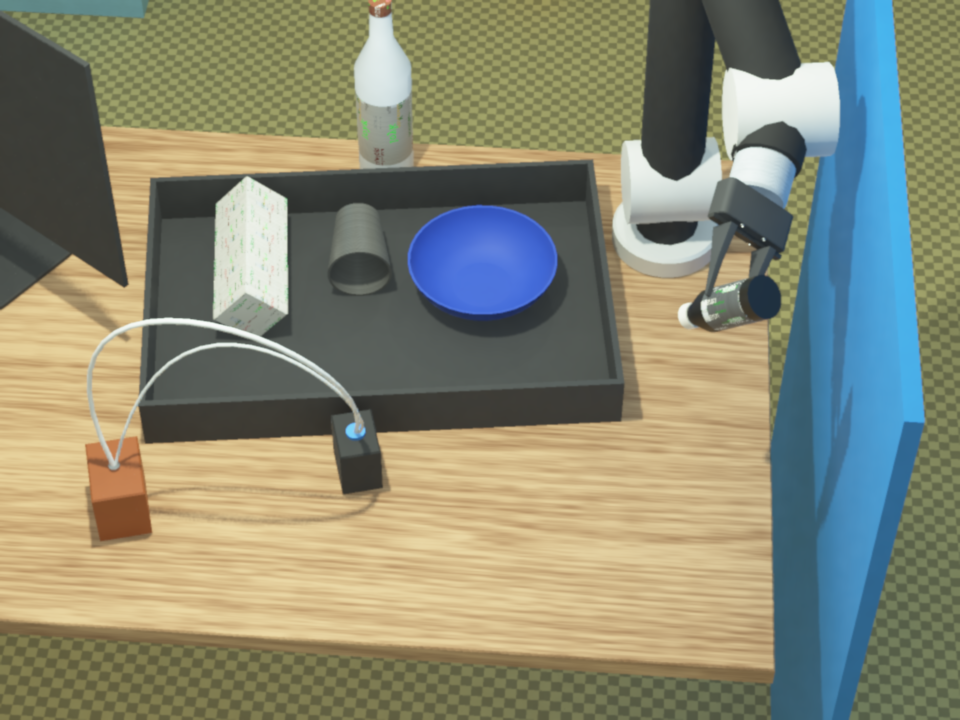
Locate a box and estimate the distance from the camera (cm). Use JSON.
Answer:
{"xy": [250, 258], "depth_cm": 277.2}

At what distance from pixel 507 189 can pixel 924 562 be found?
1.006 m

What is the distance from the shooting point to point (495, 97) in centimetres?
415.3

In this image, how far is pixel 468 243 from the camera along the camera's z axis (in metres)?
2.896

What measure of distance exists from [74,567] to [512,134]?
175.0 centimetres

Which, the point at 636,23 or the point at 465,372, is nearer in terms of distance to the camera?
the point at 465,372

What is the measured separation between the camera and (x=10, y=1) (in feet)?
14.077

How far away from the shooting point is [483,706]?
3.262 meters

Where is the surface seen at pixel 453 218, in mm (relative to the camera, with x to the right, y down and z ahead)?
(-36, -190, 2886)

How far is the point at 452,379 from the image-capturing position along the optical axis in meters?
2.758

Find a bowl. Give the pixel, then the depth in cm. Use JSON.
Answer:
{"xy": [482, 262], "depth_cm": 288.7}

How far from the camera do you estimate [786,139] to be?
2.476m

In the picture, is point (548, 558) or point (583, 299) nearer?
point (548, 558)

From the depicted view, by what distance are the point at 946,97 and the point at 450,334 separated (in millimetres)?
1713

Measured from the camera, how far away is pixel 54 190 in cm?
265.8

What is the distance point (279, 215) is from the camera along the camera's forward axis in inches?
112.91

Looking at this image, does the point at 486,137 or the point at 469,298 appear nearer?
the point at 469,298

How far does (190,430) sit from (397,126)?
0.531 metres

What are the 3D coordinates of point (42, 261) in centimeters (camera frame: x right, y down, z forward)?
(-58.7, -13.2, 288.2)
